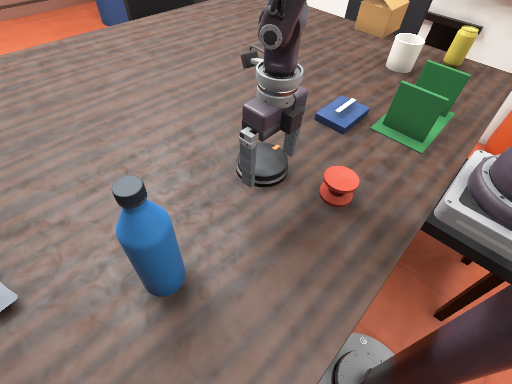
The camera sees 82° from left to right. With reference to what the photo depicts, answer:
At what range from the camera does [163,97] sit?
0.819 meters

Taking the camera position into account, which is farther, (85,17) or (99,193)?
(85,17)

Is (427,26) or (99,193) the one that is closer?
(99,193)

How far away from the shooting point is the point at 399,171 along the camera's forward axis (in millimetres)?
667

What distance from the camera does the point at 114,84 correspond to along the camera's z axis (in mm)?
851

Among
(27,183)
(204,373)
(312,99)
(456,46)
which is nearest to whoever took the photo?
(204,373)

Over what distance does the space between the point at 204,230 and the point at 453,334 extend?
1.667 feet

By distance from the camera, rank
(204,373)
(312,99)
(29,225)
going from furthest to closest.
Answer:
(312,99) → (29,225) → (204,373)

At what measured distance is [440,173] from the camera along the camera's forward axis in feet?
2.196

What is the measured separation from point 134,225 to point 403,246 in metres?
0.458

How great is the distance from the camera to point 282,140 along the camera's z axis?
2.362 ft

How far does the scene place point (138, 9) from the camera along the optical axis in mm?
1595

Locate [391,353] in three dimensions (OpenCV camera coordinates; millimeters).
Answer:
(512, 610, 1114)

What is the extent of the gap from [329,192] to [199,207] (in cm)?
26.1

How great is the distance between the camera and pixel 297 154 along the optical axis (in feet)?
2.258

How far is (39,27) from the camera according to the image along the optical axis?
3006mm

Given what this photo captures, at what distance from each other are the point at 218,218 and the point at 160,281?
174 mm

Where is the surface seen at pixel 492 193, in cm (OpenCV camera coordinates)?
(28.5, 0.2, 35.5)

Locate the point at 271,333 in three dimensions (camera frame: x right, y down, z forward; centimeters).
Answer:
(2.2, 20.5, 42.7)

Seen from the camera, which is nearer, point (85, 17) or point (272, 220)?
point (272, 220)

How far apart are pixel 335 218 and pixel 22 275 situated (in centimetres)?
53.9

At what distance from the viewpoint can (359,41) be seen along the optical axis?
3.752 feet

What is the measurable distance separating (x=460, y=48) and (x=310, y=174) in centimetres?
78.4
